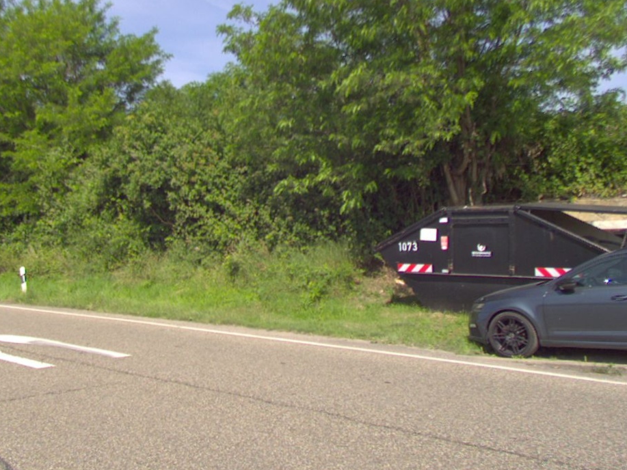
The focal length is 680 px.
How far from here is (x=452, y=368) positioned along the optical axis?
899cm

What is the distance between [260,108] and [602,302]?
31.5 ft

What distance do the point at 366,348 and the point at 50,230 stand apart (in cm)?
1833

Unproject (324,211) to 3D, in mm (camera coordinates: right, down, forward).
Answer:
(224, -580, 17809)

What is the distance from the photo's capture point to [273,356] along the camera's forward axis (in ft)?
31.7

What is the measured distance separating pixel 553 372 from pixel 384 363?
6.47 feet

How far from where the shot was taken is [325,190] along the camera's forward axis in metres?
18.6

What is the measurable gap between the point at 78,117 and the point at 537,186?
54.9 ft

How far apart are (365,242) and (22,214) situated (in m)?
17.5

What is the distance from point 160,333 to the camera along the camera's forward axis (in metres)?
12.2

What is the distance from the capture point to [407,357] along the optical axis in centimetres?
960

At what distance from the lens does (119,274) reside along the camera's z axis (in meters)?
21.4

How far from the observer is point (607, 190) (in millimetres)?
17681

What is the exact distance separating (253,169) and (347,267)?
17.6ft

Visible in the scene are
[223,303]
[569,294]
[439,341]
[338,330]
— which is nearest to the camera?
[569,294]

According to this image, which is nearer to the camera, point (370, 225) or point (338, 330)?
point (338, 330)

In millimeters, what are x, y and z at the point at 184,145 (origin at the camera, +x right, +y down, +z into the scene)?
(-3827, -2575, 19984)

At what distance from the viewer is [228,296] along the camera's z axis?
53.9 ft

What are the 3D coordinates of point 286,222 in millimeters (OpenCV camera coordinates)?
(-755, -313, 17959)

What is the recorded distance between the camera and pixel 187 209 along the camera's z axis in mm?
19344

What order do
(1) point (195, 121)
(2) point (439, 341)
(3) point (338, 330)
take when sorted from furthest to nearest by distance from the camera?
(1) point (195, 121), (3) point (338, 330), (2) point (439, 341)

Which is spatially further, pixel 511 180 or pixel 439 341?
pixel 511 180

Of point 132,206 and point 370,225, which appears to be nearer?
point 370,225
